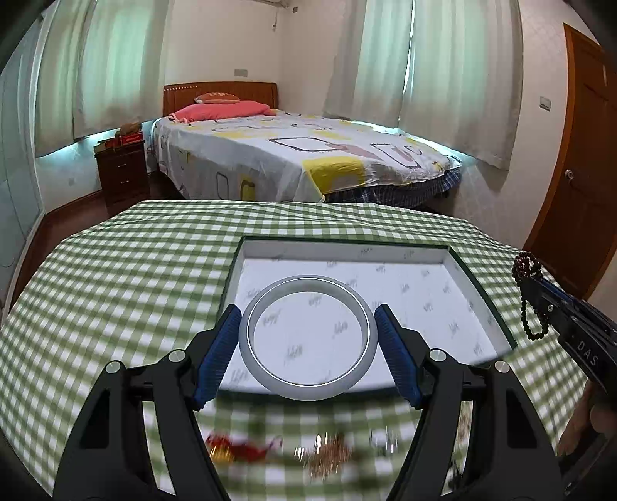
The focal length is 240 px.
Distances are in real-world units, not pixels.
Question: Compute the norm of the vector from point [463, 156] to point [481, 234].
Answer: Best guess: 118.1 cm.

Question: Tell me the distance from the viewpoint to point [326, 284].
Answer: The depth is 13.3 cm.

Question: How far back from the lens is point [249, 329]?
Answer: Approximately 11.0 cm.

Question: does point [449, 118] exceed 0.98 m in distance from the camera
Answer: yes

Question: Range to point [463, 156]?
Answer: Roughly 133.5 cm.

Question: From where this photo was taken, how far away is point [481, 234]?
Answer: About 53.6 cm from the camera.

